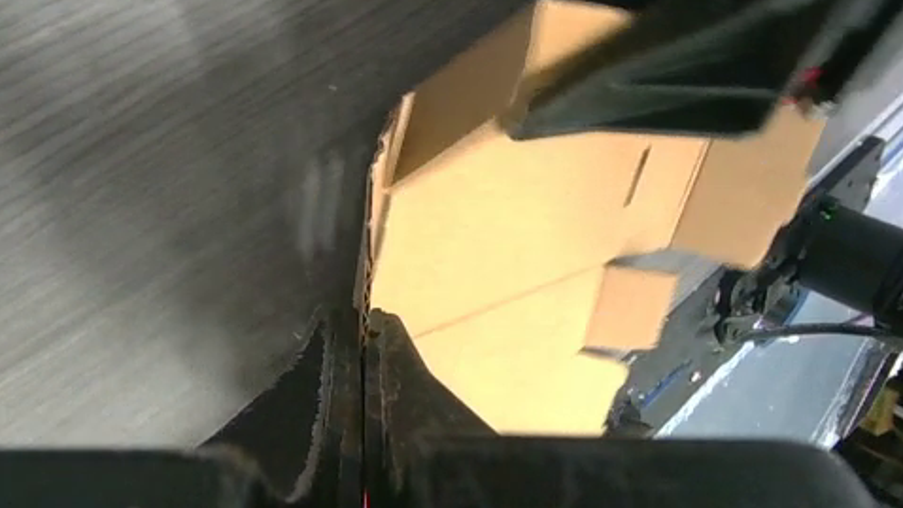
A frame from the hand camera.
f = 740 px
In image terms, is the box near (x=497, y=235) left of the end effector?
no
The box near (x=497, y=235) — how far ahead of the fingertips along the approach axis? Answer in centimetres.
9.5
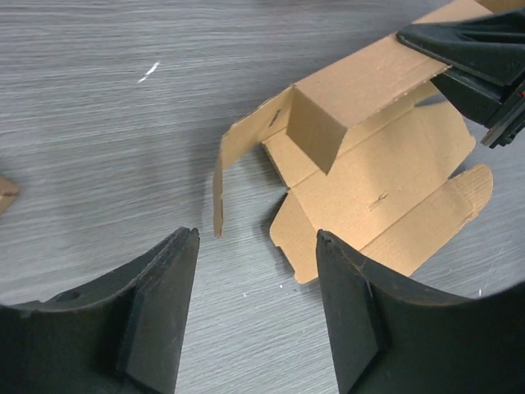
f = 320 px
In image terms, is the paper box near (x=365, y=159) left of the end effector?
no
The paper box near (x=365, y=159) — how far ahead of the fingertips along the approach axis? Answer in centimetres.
15.3
